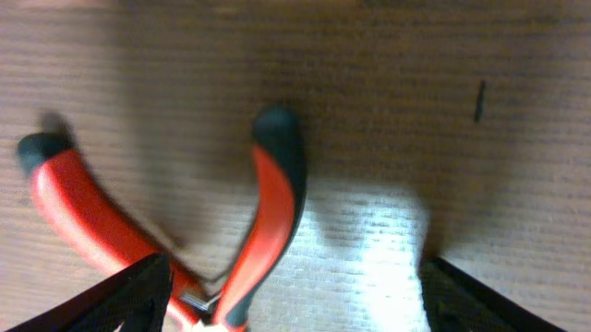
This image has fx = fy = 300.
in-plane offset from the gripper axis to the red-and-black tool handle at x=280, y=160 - Left: 0.1 in, then up: 1.6 in
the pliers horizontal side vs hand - Left
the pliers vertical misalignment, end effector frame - Up: 0.7 in
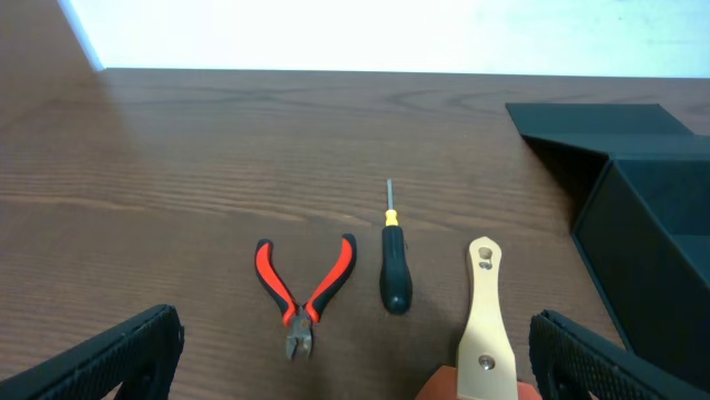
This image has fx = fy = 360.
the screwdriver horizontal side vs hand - Right
